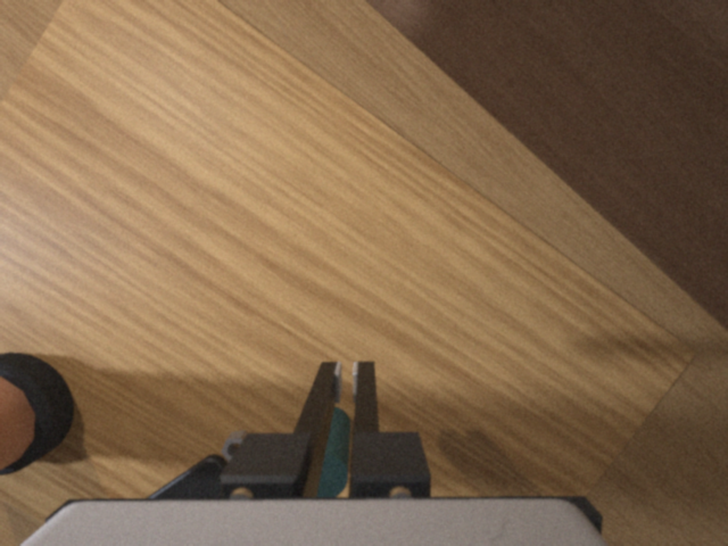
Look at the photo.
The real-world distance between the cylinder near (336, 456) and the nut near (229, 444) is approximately 10.1 centimetres.
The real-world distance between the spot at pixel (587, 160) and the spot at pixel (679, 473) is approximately 114.2 centimetres.
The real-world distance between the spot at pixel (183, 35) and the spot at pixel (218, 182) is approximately 11.0 centimetres.
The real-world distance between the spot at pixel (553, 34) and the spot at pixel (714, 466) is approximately 133.5 centimetres.
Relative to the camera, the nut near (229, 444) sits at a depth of 22.4 centimetres.
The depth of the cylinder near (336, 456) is 17.9 centimetres.
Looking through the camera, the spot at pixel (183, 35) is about 21.1 centimetres away.
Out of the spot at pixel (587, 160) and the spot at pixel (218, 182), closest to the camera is the spot at pixel (218, 182).
